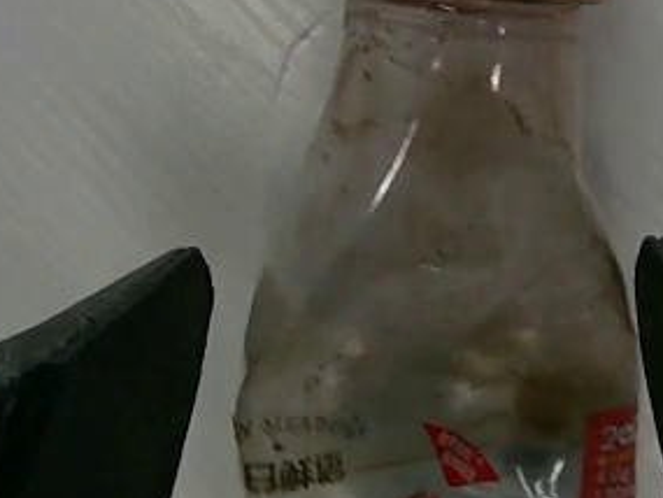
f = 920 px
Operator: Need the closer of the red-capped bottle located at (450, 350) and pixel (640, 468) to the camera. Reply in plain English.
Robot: Of the red-capped bottle located at (450, 350) and pixel (640, 468), nearest the camera position is the red-capped bottle located at (450, 350).
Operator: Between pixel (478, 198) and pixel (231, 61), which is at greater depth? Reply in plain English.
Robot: Ranking pixel (478, 198) and pixel (231, 61) by depth, the farther comes out as pixel (231, 61).
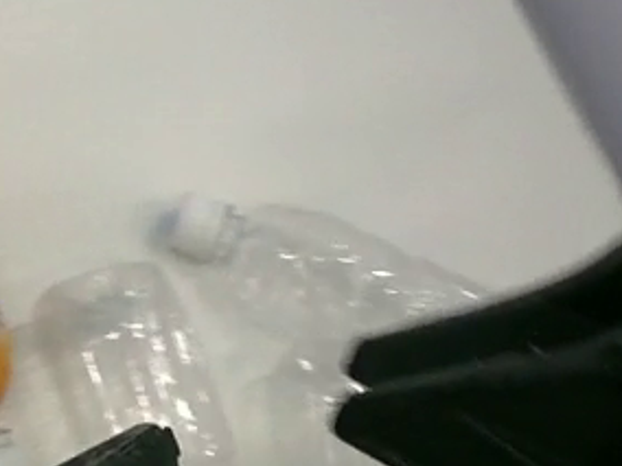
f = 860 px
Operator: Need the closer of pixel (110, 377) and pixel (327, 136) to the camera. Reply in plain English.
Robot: Of pixel (110, 377) and pixel (327, 136), nearest the camera position is pixel (110, 377).
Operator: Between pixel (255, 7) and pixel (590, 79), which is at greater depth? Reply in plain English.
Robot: Ranking pixel (255, 7) and pixel (590, 79) by depth, the farther comes out as pixel (590, 79).
